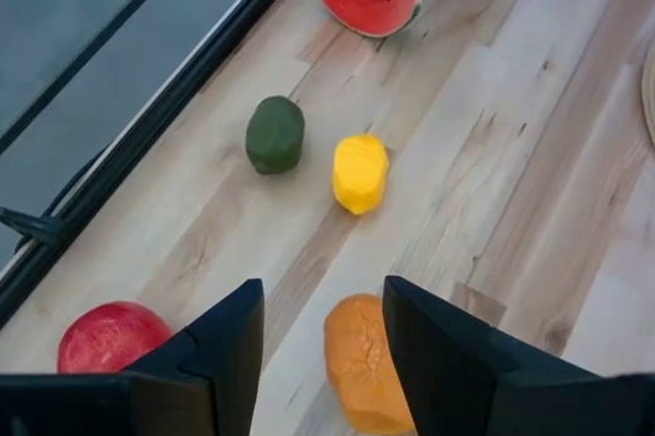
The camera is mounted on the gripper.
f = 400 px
<question>Nudge the avocado a little leftward in the picture: are the red apple and the avocado then closer together or further apart?</question>
<answer>closer together</answer>
<question>Were the red apple exchanged with an item placed at the very middle of the picture, in which direction, right or left, would the red apple be carried?</question>
<answer>right</answer>
<question>If the image is revealed gradually from the bottom up, which of the avocado or the red apple appears last?</question>
<answer>the avocado</answer>
<question>Turn the image upside down: which of the avocado or the red apple would now appear lower?</question>
<answer>the avocado</answer>
